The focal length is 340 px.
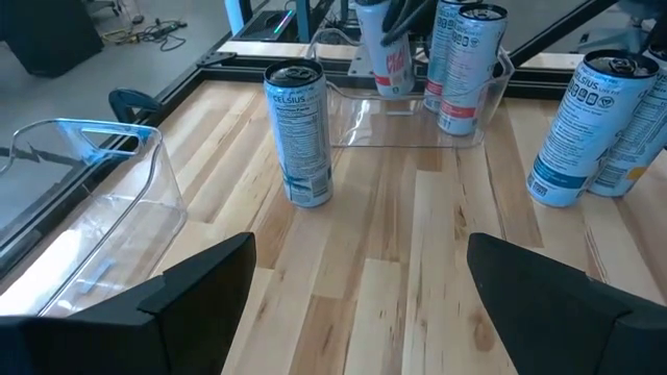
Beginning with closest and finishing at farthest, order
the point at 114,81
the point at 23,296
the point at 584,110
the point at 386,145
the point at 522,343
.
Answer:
the point at 522,343, the point at 584,110, the point at 23,296, the point at 386,145, the point at 114,81

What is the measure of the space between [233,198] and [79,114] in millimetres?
2586

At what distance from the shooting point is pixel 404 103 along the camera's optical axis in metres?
0.55

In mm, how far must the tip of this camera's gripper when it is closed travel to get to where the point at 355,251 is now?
244

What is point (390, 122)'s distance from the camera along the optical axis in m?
0.51

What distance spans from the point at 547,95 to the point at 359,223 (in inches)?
15.72

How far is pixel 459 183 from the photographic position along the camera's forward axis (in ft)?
1.35

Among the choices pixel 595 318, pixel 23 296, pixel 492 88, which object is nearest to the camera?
pixel 595 318

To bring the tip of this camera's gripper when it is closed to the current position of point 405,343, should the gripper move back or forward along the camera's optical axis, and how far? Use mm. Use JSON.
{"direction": "forward", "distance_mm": 171}

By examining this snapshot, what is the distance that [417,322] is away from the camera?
0.962ft

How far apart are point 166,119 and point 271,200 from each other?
0.917 ft

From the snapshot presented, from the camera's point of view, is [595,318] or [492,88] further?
[492,88]

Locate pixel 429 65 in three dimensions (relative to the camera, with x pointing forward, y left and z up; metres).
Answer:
(0.479, -0.134, 0.178)

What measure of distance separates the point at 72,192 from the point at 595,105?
1.859 ft

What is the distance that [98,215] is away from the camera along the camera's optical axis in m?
0.40

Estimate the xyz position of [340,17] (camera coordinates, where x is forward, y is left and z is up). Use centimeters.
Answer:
(242.0, -3.3, 124.7)

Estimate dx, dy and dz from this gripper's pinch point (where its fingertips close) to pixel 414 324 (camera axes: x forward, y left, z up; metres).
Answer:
(0.182, -0.058, -0.098)

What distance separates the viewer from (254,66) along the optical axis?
0.67 meters

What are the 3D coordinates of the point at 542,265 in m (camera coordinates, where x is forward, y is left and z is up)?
(0.080, -0.050, -0.018)

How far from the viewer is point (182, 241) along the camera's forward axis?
37.0 centimetres

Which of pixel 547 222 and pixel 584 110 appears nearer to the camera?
pixel 584 110

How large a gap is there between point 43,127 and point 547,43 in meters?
0.65

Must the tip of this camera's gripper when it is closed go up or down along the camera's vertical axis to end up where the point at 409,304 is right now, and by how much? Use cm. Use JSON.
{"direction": "down", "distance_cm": 8.5}

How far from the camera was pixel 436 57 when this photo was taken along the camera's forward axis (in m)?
0.46

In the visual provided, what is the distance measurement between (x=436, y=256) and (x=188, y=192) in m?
0.31

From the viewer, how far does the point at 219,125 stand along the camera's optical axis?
0.53 meters

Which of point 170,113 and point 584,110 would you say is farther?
point 170,113
